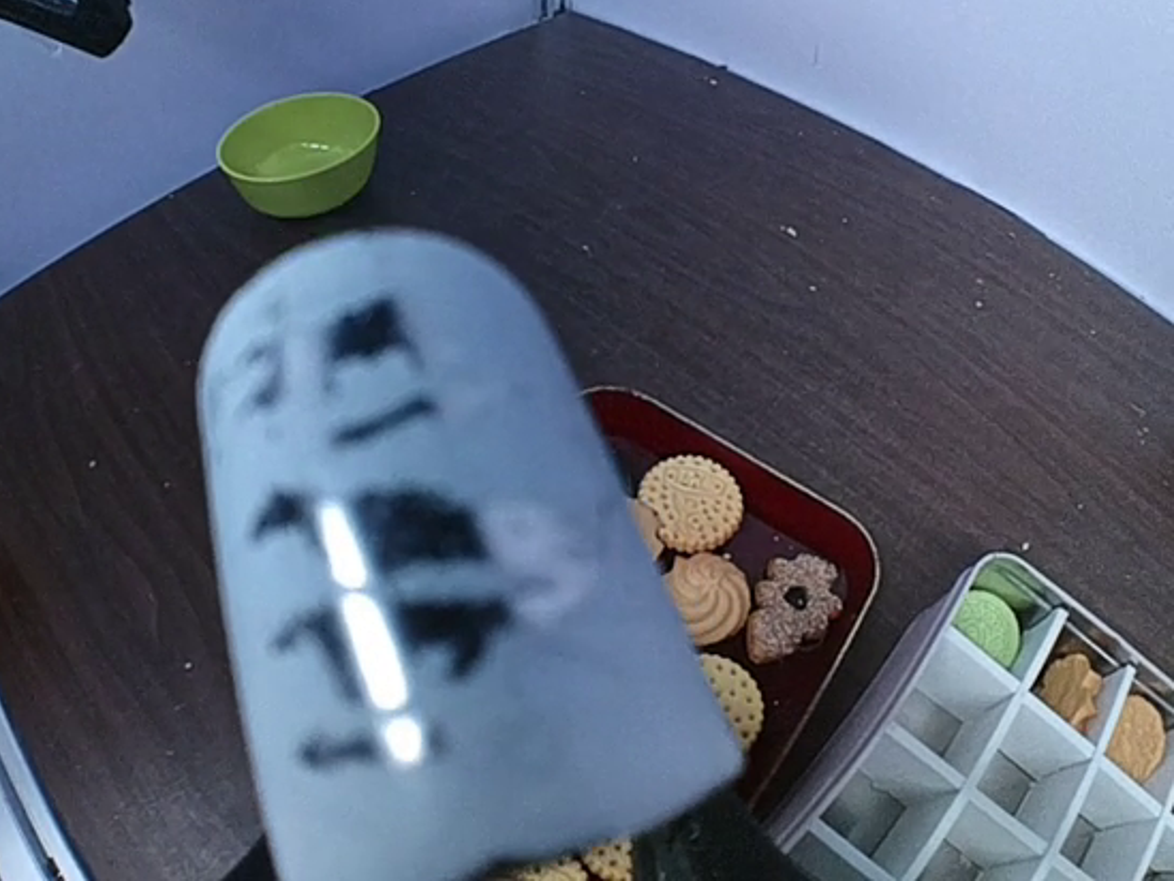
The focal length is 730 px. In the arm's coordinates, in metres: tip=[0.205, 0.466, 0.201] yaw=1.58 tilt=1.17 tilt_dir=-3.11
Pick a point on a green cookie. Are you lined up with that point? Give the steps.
Green cookie: pixel (986, 619)
Spot straight below the gripper: (538, 852)
Error right in the image ≈ 0.192 m
Error up in the image ≈ 0.065 m
Image right, in the arm's axes = (cos(yaw), sin(yaw)) = (cos(1.58), sin(1.58)) = (-0.009, 1.000)
Image up, in the arm's axes = (-sin(yaw), cos(yaw)) = (-1.000, -0.009)
Move = error right × image right + error up × image up = 0.192 × (-0.009, 1.000) + 0.065 × (-1.000, -0.009) = (-0.067, 0.191) m
New position = tip + move = (0.205, 0.466) + (-0.067, 0.191) = (0.138, 0.657) m
Distance to move = √((-0.067)² + 0.191²) = 0.202 m
Lined up (within 0.02 m)? 0.202 ≥ 0.02, so no
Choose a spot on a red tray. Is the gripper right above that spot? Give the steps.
Red tray: pixel (792, 522)
Spot straight below the gripper: (538, 852)
Error right in the image ≈ 0.119 m
Error up in the image ≈ 0.134 m
Image right, in the arm's axes = (cos(yaw), sin(yaw)) = (cos(1.58), sin(1.58)) = (-0.009, 1.000)
Image up, in the arm's axes = (-sin(yaw), cos(yaw)) = (-1.000, -0.009)
Move = error right × image right + error up × image up = 0.119 × (-0.009, 1.000) + 0.134 × (-1.000, -0.009) = (-0.135, 0.118) m
New position = tip + move = (0.205, 0.466) + (-0.135, 0.118) = (0.070, 0.584) m
Distance to move = √((-0.135)² + 0.118²) = 0.179 m
Lined up (within 0.02 m)? 0.179 ≥ 0.02, so no
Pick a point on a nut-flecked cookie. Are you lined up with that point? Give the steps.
Nut-flecked cookie: pixel (691, 495)
Spot straight below the gripper: (538, 852)
Error right in the image ≈ 0.072 m
Error up in the image ≈ 0.148 m
Image right, in the arm's axes = (cos(yaw), sin(yaw)) = (cos(1.58), sin(1.58)) = (-0.009, 1.000)
Image up, in the arm's axes = (-sin(yaw), cos(yaw)) = (-1.000, -0.009)
Move = error right × image right + error up × image up = 0.072 × (-0.009, 1.000) + 0.148 × (-1.000, -0.009) = (-0.149, 0.071) m
New position = tip + move = (0.205, 0.466) + (-0.149, 0.071) = (0.056, 0.537) m
Distance to move = √((-0.149)² + 0.071²) = 0.165 m
Lined up (within 0.02 m)? 0.165 ≥ 0.02, so no
